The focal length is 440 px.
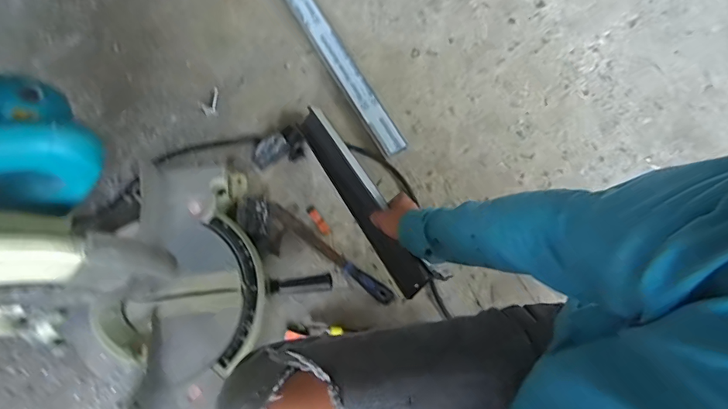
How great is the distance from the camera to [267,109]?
0.914 meters

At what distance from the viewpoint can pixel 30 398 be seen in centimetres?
73.9

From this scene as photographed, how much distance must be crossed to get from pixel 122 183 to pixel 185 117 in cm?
18.0

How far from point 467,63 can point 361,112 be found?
27.9 cm

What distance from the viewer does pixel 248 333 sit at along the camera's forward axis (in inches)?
28.00

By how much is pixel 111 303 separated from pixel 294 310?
0.976 ft

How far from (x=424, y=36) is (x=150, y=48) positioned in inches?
23.75

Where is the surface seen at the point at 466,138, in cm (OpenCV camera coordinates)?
(21.3, -13.8, 91.3)

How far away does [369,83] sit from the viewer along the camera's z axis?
3.109ft

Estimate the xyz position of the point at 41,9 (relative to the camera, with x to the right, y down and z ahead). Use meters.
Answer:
(-0.696, -0.420, 0.948)

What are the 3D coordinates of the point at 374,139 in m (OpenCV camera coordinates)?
(0.021, -0.134, 0.898)

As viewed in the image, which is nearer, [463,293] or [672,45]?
[463,293]

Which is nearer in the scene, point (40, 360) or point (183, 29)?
point (40, 360)

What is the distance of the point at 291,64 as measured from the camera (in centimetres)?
95.5

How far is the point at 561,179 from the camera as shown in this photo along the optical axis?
898mm

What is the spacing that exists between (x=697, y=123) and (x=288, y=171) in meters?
0.875

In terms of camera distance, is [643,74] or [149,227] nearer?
[149,227]

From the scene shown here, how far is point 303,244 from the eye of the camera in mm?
828

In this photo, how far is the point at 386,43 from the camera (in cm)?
98.4

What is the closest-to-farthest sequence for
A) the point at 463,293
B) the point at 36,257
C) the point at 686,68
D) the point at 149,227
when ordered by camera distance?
the point at 36,257
the point at 149,227
the point at 463,293
the point at 686,68

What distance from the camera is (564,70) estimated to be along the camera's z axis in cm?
98.3

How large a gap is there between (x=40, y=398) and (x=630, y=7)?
1456 millimetres

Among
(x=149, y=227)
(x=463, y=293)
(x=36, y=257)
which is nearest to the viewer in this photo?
(x=36, y=257)
